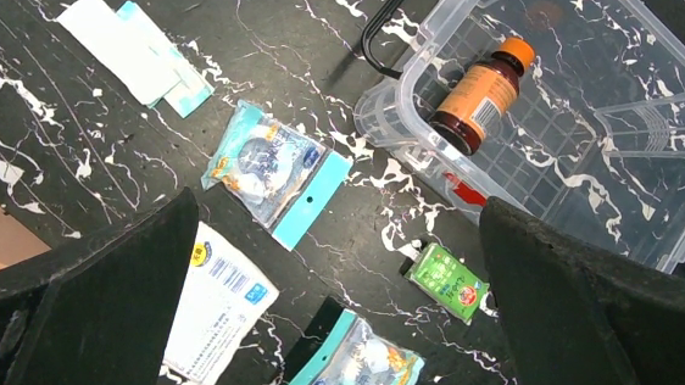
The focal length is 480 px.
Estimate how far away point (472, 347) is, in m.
0.40
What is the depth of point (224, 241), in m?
0.34
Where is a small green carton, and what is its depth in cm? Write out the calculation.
Pixel: (438, 272)
Endpoints: (419, 258), (478, 305)
Size in the image = √((478 − 419)² + (305 − 258)²) = 75 px
Actual size ≈ 6.1 cm
Distance from the camera = focal length × actual size / size in the image = 480 × 6.1 / 75 = 39.0 cm
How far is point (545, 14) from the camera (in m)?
0.37
